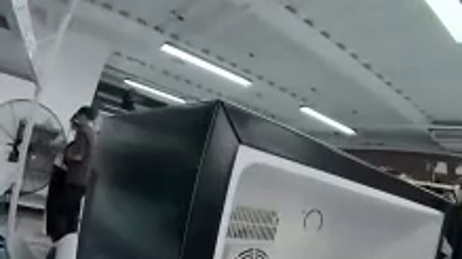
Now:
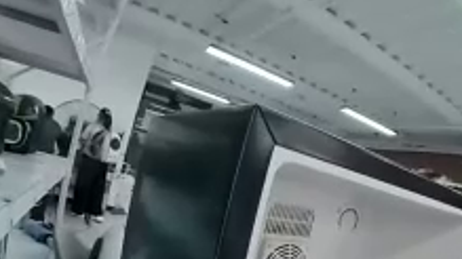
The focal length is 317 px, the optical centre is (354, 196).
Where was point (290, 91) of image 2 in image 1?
[247, 90]
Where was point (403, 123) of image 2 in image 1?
[363, 121]
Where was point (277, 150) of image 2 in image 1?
[242, 149]
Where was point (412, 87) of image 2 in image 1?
[371, 85]
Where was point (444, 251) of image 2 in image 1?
[411, 250]
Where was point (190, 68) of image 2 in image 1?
[145, 67]
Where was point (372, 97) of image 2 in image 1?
[331, 96]
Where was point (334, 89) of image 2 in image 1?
[292, 88]
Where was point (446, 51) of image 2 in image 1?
[404, 50]
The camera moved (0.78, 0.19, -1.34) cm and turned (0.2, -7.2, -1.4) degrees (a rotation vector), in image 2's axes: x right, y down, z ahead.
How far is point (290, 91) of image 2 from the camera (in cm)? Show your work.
In image 1: (247, 90)
Lens distortion: too large to triangulate
Depth by eye ≈ 442.5 cm
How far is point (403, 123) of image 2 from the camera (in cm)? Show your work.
In image 1: (363, 121)
Lens distortion: small
With the camera's turn undone = (363, 121) rotated by (-0.2, 7.2, 1.4) degrees = (405, 122)
Shift in x = 405 − 403 = 2 px, too small to triangulate
Depth by eye ≈ 478.5 cm
